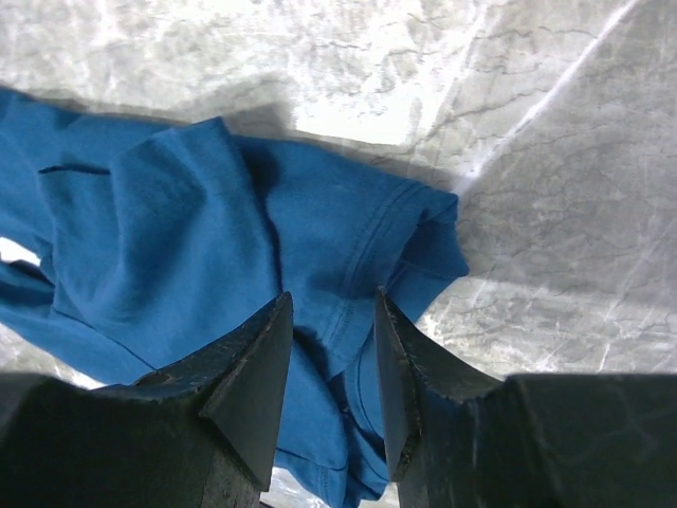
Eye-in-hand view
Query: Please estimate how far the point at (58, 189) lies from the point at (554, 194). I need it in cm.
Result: 20.8
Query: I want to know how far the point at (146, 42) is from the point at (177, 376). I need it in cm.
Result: 13.3
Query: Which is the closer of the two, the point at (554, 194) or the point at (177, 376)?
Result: point at (177, 376)
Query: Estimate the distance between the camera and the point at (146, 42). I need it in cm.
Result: 15.2
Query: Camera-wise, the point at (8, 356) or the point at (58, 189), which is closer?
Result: point at (58, 189)
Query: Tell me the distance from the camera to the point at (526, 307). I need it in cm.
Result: 15.0
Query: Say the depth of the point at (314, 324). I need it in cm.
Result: 17.6
